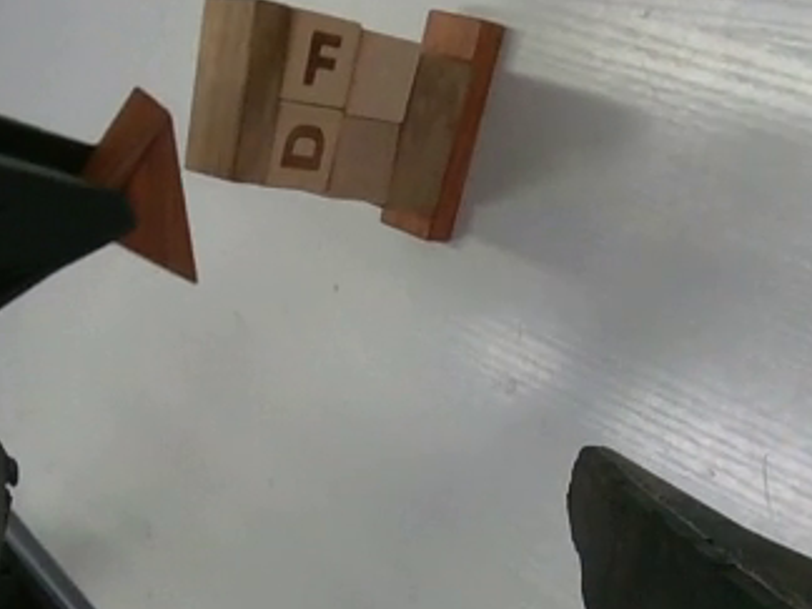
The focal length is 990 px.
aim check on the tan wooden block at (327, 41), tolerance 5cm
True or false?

false

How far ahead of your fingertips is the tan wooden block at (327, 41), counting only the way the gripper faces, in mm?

211

